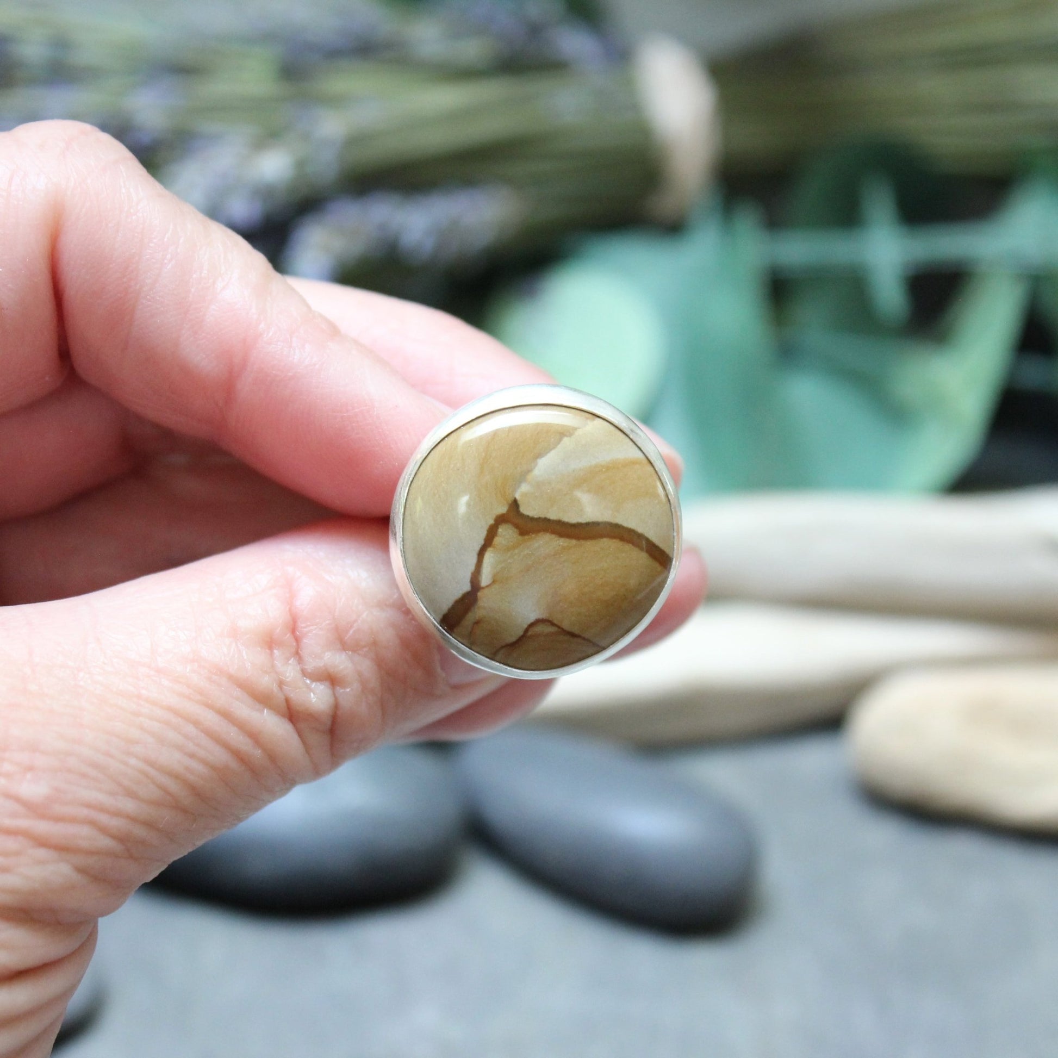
Taking depth into account, the black smooth stone located at (336, 840) and the silver ring located at (535, 531) are 0.079 m apart.
Depth-wise, of the black smooth stone located at (336, 840) and point (25, 388), the nearer is point (25, 388).
The distance between the camera and the silver ring located at (535, 531) comes out to 0.128 m.
As far as I can tell, point (139, 709) is 0.125 m from the camera.
The distance from the camera to point (700, 894) is 0.195 m.
The range from the camera to point (614, 449) is 0.130 m.
The Euclidean distance from point (700, 894) to point (614, 449) measures 0.083 m.
